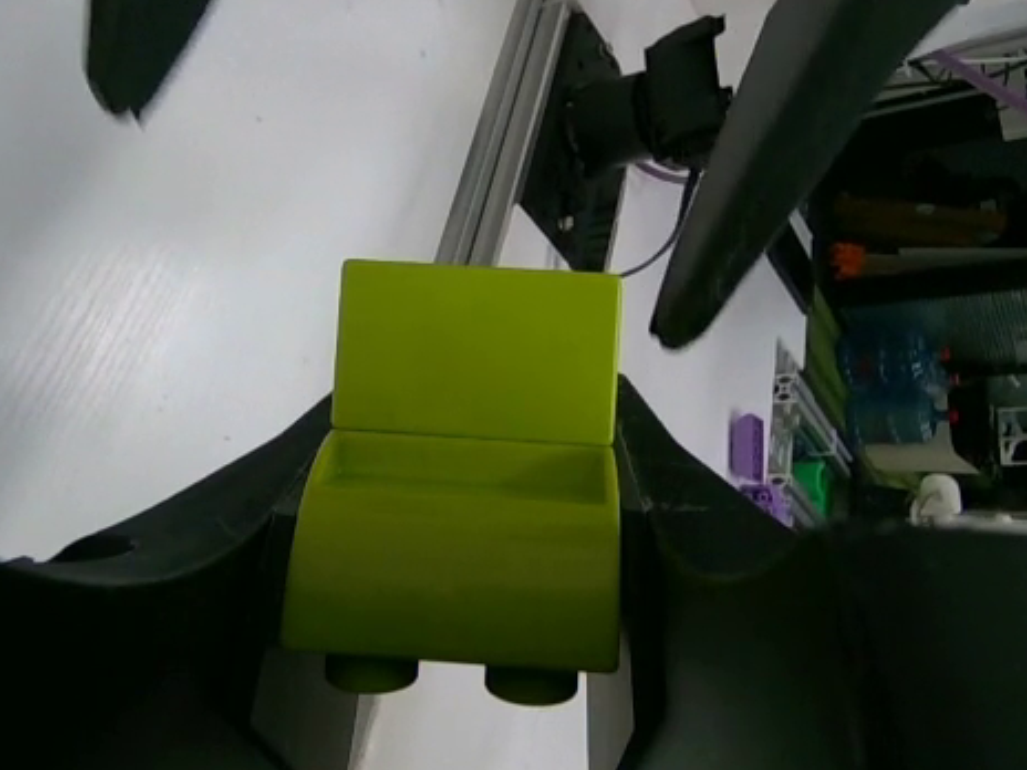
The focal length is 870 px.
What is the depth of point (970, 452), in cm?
475.3
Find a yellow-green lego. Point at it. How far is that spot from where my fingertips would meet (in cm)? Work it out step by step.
Where the fingertips would meet: pixel (471, 393), depth ≈ 14.9 cm
Yellow-green lego: pixel (465, 521), depth ≈ 8.3 cm
Ahead = object depth − fingertip depth = 8.3 − 14.9 = -6.6 cm
Right of the fingertips ≈ 0.2 cm
Down from the fingertips ≈ 0.5 cm
Distance = √(ahead² + right² + down²) = √((-6.6)² + 0.2² + 0.5²) = 6.6 cm
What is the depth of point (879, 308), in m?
4.48
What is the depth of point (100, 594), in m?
0.04
